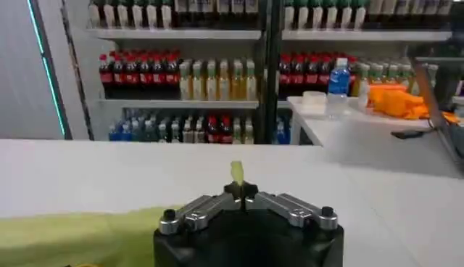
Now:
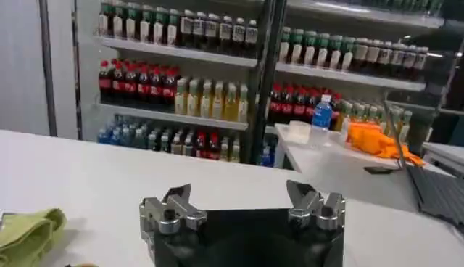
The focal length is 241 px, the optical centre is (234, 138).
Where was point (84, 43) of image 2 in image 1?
[79, 38]
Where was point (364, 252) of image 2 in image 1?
[409, 232]
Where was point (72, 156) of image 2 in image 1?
[78, 158]
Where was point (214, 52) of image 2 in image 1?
[214, 29]
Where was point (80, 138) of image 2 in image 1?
[90, 137]
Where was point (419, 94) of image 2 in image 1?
[443, 45]
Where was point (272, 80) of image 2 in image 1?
[279, 51]
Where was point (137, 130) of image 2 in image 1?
[146, 122]
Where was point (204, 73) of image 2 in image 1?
[207, 53]
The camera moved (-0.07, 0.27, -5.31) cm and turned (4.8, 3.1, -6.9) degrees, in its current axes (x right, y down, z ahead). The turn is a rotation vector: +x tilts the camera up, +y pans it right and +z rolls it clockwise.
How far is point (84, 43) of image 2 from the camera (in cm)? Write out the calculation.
Match in image 1: (79, 38)
Lens distortion: small
With the camera's turn undone = (79, 38) rotated by (-4.8, -3.1, 6.9) degrees = (78, 39)
Disparity in x = 78 - 84 = -6 px, too small to triangulate
Estimated depth ≈ 182.8 cm
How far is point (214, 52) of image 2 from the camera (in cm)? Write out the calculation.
Match in image 1: (214, 29)
Lens distortion: small
With the camera's turn undone = (214, 29) rotated by (-4.8, -3.1, 6.9) degrees = (213, 50)
Disparity in y = 50 - 52 = -2 px, too small to triangulate
Estimated depth ≈ 132.6 cm
